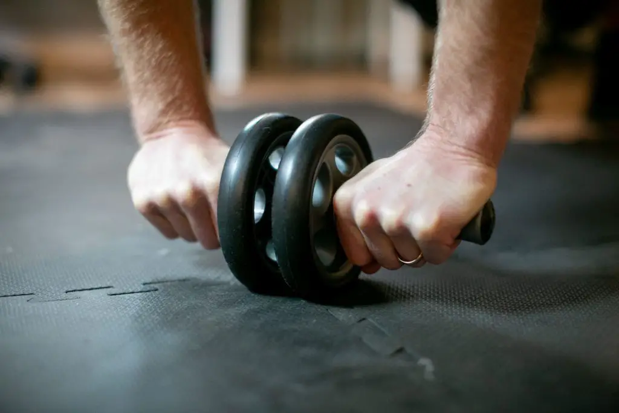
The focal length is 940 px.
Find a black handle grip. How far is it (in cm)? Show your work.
Pixel: (480, 226)
Endpoints: (468, 241), (494, 205)
Size in pixels = sqrt((494 - 468)**2 + (241 - 205)**2) = 44 px
True size ~ 3.8 cm
Depth = focal length * true size / size in pixels = 940 * 3.8 / 44 = 81.2 cm
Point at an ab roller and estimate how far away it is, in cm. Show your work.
Pixel: (297, 204)
Endpoints: (217, 210), (490, 201)
Size in pixels = sqrt((490 - 217)**2 + (210 - 201)**2) = 273 px
True size ~ 23.6 cm
Depth = focal length * true size / size in pixels = 940 * 23.6 / 273 = 81.3 cm
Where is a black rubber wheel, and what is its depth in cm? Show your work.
Pixel: (313, 205)
Endpoints: (304, 295), (326, 113)
Size in pixels = sqrt((326 - 304)**2 + (295 - 113)**2) = 183 px
True size ~ 15.7 cm
Depth = focal length * true size / size in pixels = 940 * 15.7 / 183 = 80.6 cm
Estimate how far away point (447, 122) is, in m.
0.837
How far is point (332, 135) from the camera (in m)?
0.814
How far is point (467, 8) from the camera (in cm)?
82.1
